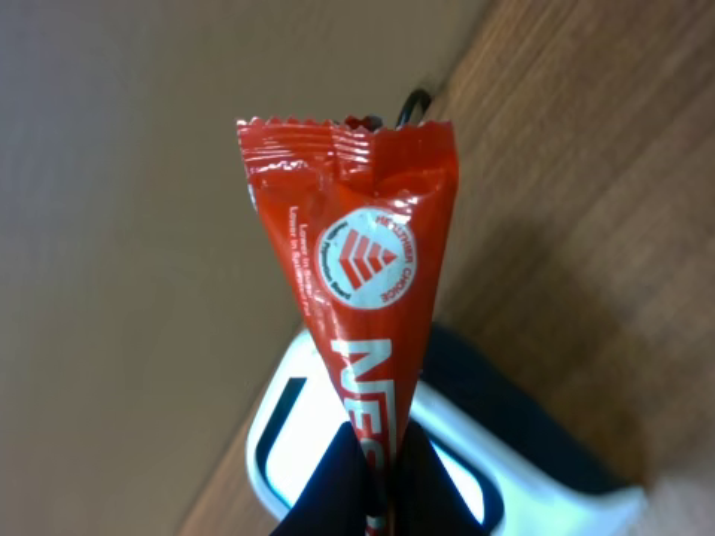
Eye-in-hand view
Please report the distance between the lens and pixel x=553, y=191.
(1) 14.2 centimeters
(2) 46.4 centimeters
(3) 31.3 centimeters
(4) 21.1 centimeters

(4)

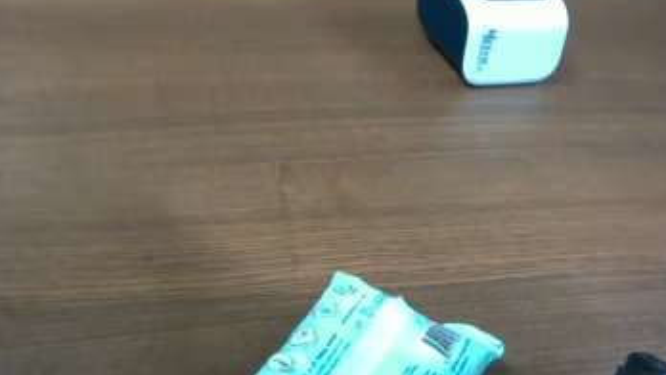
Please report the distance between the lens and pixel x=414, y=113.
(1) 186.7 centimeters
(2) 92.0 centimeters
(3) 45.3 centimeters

(3)

